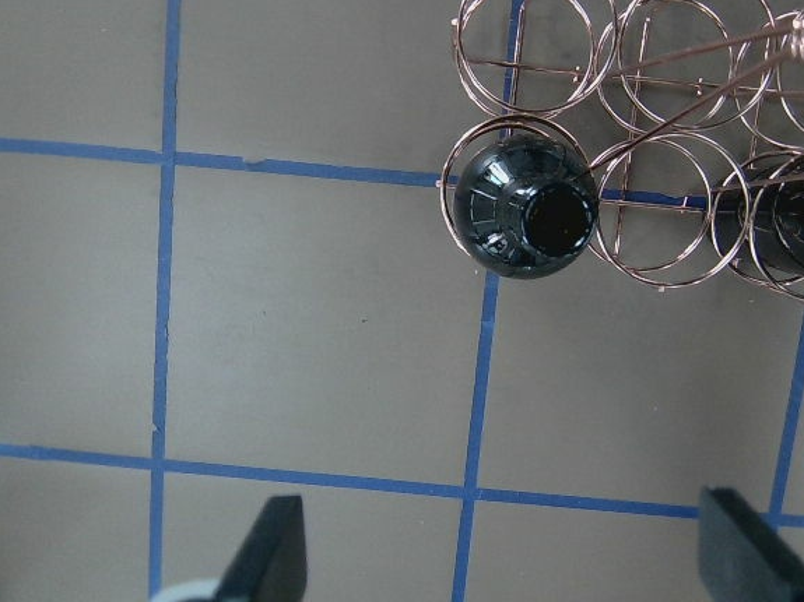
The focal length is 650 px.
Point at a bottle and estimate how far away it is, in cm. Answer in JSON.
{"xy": [525, 210], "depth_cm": 22.0}
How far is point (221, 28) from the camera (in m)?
0.458
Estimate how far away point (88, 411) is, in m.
0.500
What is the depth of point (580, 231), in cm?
22.0
